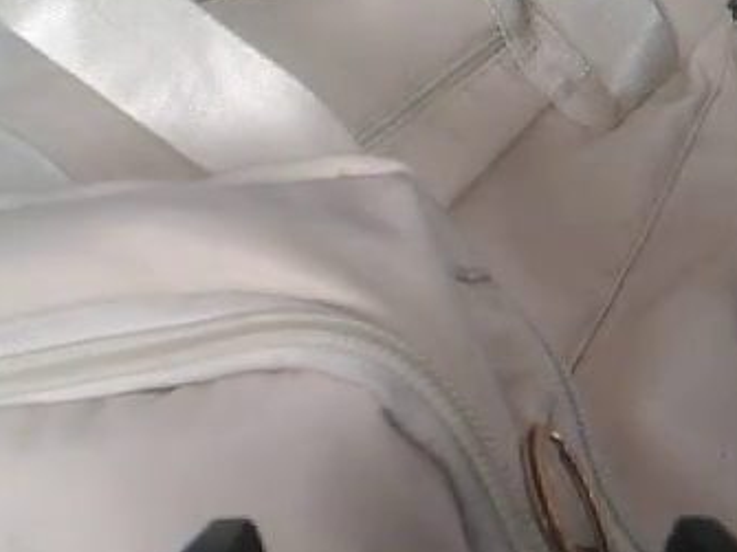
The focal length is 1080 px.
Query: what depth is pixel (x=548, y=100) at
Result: It's about 0.43 metres away.
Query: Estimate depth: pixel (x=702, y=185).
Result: 0.40 metres, roughly.
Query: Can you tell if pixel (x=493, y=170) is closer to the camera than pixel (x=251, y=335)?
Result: No
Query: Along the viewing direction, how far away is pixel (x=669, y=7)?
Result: That's 0.43 metres.
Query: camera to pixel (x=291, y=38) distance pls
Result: The depth is 0.38 metres.
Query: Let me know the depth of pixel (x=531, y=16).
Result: Roughly 0.44 metres.
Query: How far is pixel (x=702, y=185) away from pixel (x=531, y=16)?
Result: Looks like 0.10 metres.
